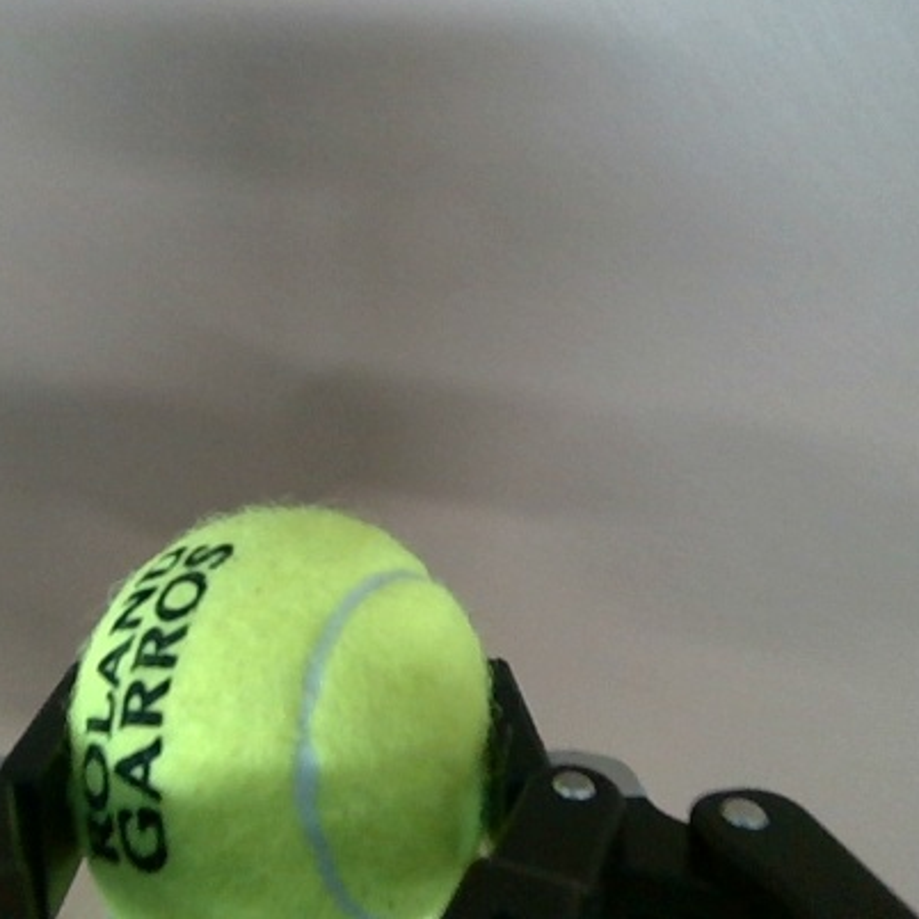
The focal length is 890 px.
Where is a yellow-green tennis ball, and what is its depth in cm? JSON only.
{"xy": [280, 718], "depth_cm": 11.1}
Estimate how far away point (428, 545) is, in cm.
25.2
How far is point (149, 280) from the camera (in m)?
0.237
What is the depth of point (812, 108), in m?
0.194
